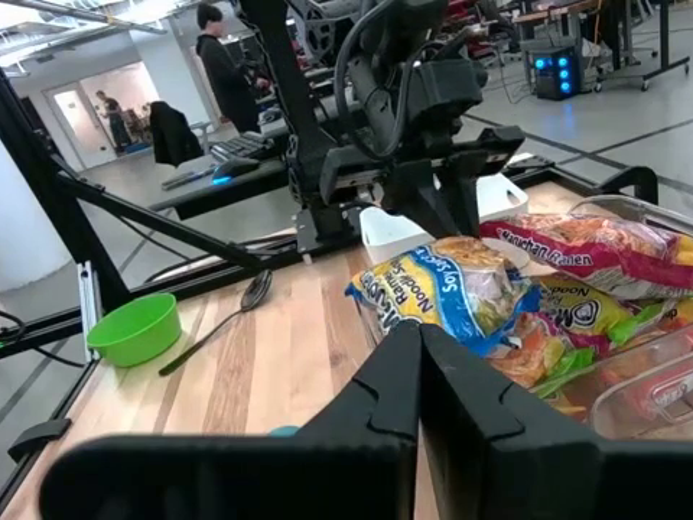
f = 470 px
| deeper of the spot at pixel (357, 213) and the spot at pixel (596, 262) | The spot at pixel (357, 213) |
| the spot at pixel (415, 337) camera distance | 92 millimetres |
| the spot at pixel (192, 205) depth | 1220 millimetres |
| line length the spot at pixel (192, 205) to the spot at pixel (357, 213) | 608 millimetres |
| farther-by the spot at pixel (673, 55) vs the spot at pixel (98, 269) | 3929 millimetres |
| distance camera to the spot at pixel (305, 104) | 665 millimetres |
